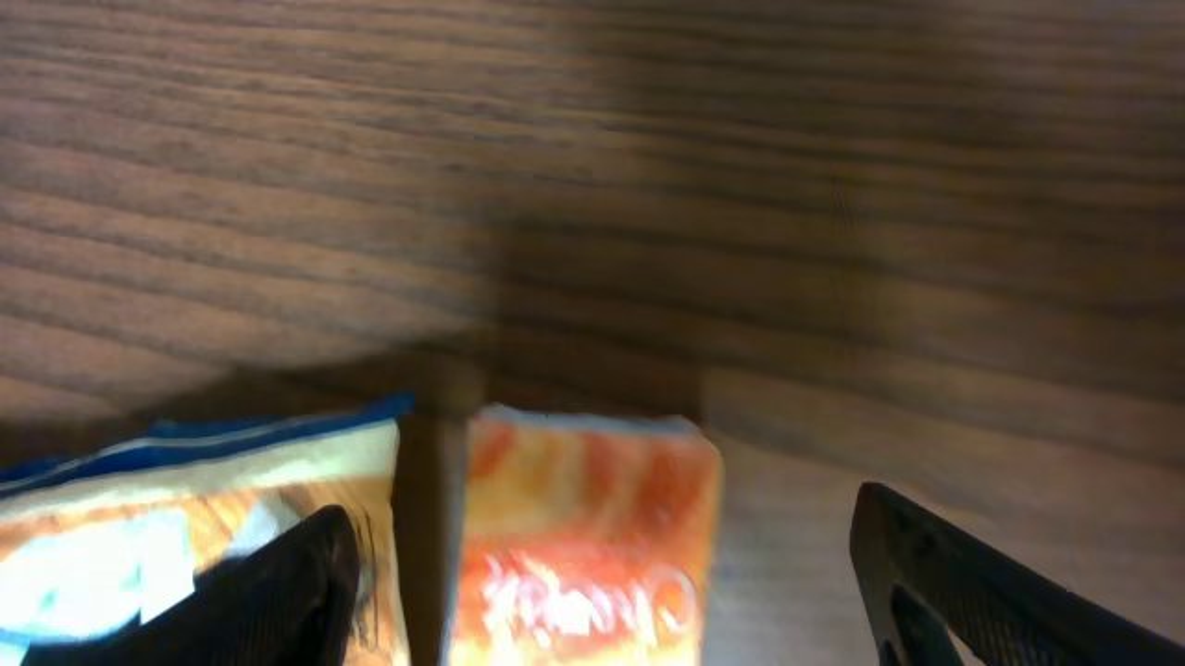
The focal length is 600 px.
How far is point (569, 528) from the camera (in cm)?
11.5
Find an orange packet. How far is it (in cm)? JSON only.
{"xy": [589, 487], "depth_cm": 11.6}
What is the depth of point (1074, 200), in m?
0.144
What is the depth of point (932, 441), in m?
0.142
